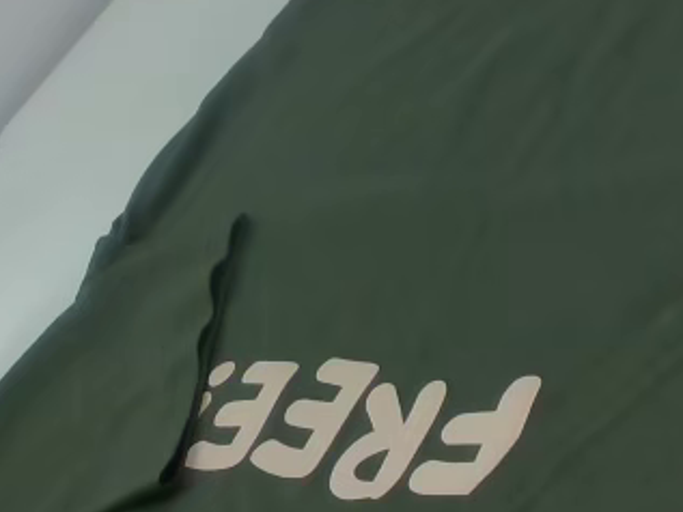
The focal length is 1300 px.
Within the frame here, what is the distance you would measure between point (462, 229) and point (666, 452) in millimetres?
158

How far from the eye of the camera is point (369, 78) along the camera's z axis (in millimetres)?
642

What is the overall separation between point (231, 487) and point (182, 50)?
0.46m

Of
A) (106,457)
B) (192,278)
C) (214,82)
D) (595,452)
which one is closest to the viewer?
(595,452)

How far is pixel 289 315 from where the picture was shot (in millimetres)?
520

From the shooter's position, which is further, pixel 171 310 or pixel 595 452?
pixel 171 310

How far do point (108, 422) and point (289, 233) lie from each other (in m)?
0.11

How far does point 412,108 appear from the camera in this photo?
0.59m

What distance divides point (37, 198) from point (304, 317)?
0.35 m

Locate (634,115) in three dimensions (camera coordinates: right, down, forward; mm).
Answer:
(105, -50, 484)

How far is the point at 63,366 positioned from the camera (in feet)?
1.95

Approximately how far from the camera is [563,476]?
0.37m

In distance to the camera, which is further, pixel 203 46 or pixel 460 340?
pixel 203 46

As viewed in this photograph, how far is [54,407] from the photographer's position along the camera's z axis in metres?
0.57

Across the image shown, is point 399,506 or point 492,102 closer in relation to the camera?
point 399,506

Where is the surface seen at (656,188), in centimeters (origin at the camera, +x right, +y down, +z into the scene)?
(10.3, -2.2, 44.2)

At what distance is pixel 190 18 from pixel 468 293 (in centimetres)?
49.0

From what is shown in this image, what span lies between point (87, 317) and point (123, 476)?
0.441ft

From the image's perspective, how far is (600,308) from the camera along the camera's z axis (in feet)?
1.35

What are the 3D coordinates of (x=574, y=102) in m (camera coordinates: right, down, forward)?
(0.089, -0.059, 0.515)

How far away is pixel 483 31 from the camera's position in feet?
1.99

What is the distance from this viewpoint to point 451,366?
43.5 cm

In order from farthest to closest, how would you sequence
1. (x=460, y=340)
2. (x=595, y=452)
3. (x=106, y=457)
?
(x=106, y=457) > (x=460, y=340) > (x=595, y=452)
